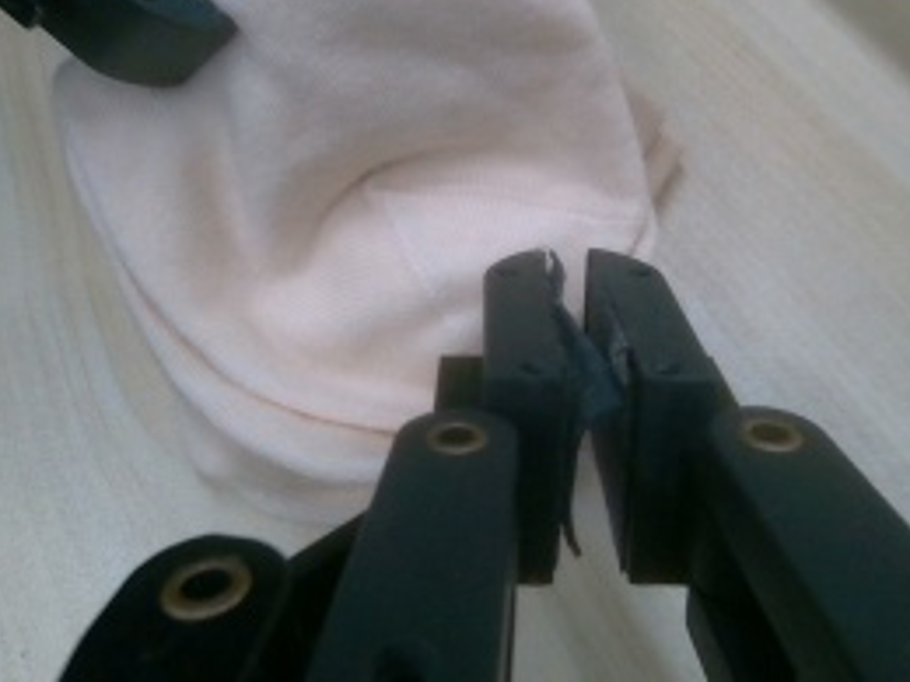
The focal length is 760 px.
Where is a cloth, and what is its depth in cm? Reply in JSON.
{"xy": [397, 145], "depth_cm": 10.4}
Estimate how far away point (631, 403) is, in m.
0.070
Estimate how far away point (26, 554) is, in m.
0.132
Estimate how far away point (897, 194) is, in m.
0.135
